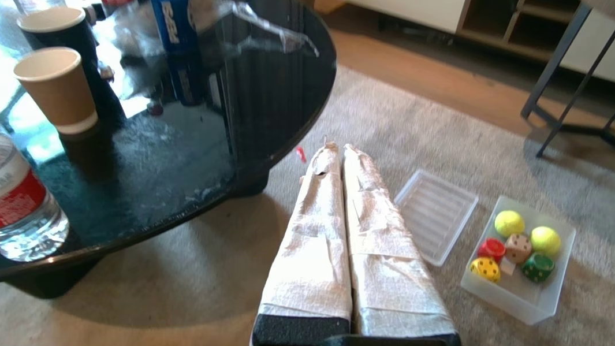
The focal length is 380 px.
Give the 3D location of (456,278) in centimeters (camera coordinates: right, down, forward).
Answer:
(34.7, 24.8, 87.5)

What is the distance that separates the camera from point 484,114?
1334 millimetres

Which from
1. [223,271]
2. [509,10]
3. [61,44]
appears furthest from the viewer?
[509,10]

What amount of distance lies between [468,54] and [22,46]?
62.52 inches

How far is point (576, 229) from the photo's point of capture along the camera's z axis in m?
0.985

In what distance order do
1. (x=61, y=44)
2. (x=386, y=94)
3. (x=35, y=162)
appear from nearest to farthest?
(x=35, y=162)
(x=61, y=44)
(x=386, y=94)

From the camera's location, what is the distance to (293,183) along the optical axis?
107.3 cm

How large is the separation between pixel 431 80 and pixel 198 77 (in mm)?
1096

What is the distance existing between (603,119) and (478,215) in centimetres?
74.6

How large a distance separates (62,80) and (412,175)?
89.7 centimetres

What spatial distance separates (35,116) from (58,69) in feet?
0.414

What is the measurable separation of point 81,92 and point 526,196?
109.4cm

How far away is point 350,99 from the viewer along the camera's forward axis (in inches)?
54.18

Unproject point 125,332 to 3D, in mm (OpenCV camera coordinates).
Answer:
(-381, 332, 768)

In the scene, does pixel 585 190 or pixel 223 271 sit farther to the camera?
pixel 585 190

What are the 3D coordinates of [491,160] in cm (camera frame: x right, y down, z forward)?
(56.7, -3.7, 116.1)

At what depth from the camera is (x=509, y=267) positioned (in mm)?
896

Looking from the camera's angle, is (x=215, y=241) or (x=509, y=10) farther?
(x=509, y=10)

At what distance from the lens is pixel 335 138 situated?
1.214m

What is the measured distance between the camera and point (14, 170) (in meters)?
0.342

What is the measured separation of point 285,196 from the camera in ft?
3.412

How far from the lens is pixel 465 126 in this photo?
50.43 inches
